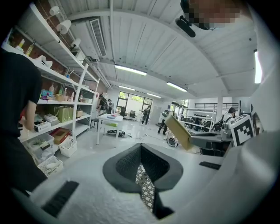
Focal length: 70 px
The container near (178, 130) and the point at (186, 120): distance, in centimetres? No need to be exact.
Roughly 443 cm in a straight line.
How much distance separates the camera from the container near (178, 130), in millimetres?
Somewhere near 213 mm.
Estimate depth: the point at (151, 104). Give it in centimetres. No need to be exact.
Somewhere near 508 cm.
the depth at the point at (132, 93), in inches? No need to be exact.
I'd say 196 in.
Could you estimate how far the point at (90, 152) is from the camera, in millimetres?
Somewhere near 1204 mm.
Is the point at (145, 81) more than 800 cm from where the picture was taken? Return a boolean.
false
